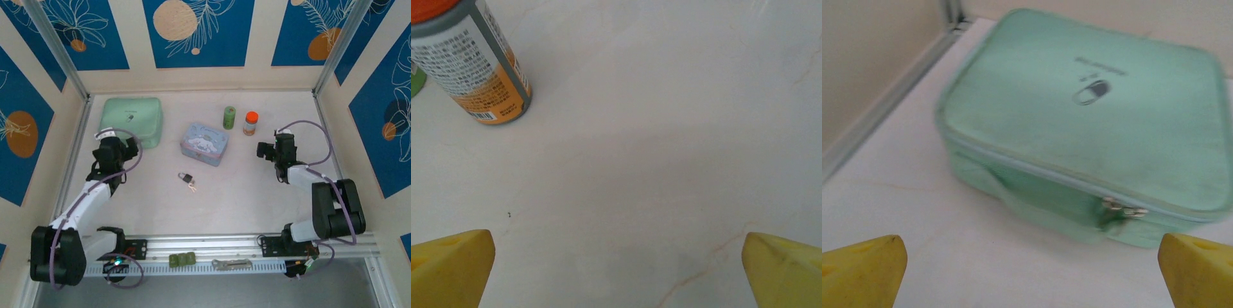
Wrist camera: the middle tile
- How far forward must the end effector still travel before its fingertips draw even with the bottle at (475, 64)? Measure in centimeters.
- 8.2 centimeters
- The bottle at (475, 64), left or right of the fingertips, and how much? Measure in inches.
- 3.2 inches to the left
